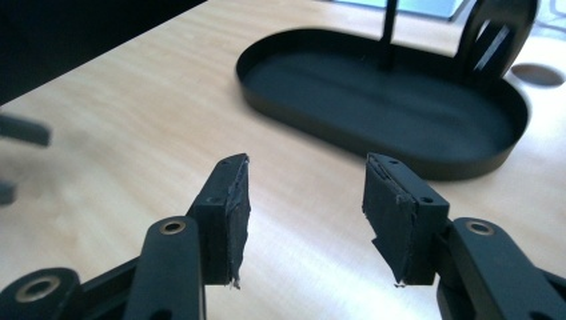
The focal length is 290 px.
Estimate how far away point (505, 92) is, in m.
0.272
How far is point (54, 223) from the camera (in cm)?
25.4
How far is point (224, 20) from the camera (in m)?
0.498
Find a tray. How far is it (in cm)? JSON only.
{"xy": [374, 142], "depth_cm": 23.9}
